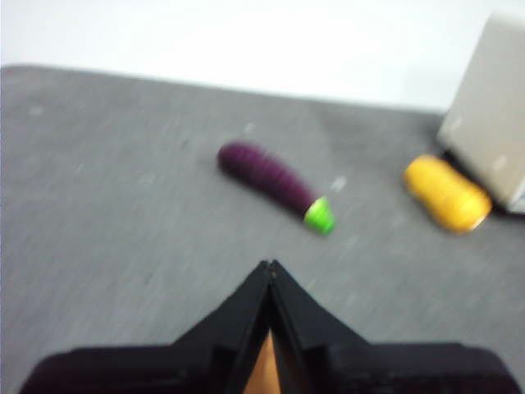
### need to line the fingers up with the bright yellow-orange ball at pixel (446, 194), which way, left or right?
From what I can see, right.

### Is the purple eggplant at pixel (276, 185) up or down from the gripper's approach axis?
You'd move down.

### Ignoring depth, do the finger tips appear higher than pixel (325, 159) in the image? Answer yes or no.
No.

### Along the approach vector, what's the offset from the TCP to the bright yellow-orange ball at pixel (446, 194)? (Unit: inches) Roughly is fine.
Approximately 11 inches.

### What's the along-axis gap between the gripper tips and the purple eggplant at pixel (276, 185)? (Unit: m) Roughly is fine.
That'd be 0.27 metres.

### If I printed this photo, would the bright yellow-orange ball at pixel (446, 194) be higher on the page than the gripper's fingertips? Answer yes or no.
Yes.

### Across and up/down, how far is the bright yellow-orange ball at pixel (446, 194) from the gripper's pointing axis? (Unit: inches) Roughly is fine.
Go 8 inches right and 3 inches down.

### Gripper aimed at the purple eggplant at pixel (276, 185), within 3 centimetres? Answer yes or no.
no

